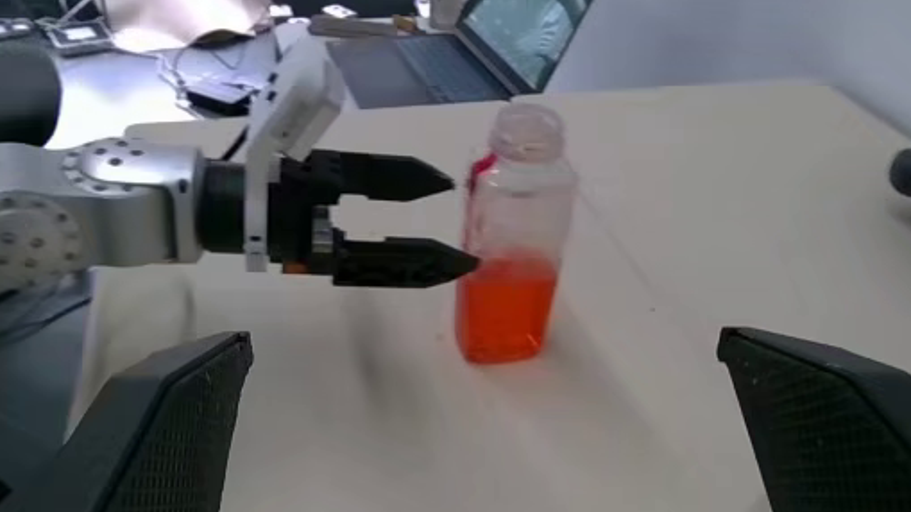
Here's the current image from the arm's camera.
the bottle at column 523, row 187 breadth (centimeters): 5.7
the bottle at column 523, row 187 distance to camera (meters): 0.362
